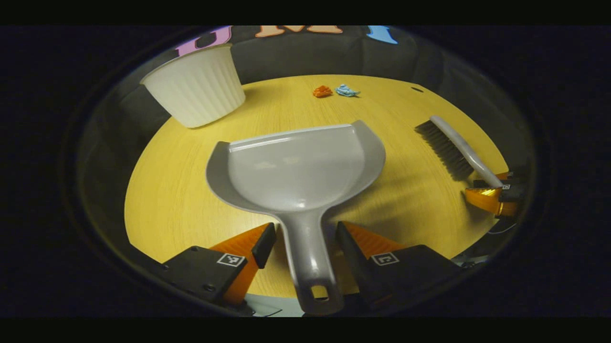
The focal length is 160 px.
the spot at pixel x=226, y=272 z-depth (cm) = 5.6
